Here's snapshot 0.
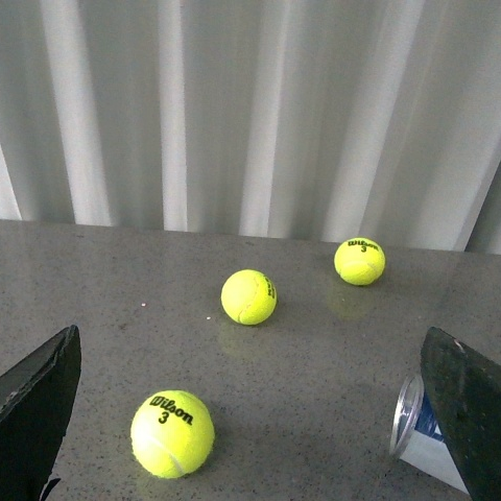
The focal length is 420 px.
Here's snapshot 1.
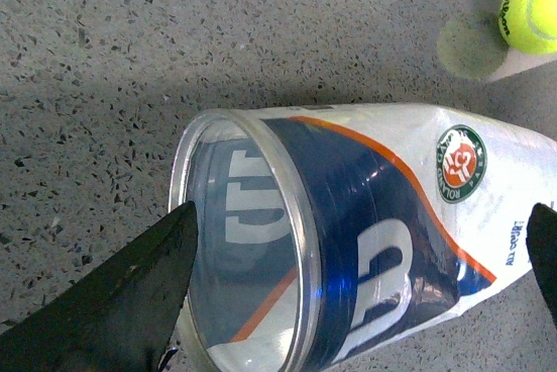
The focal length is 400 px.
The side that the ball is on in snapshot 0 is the left.
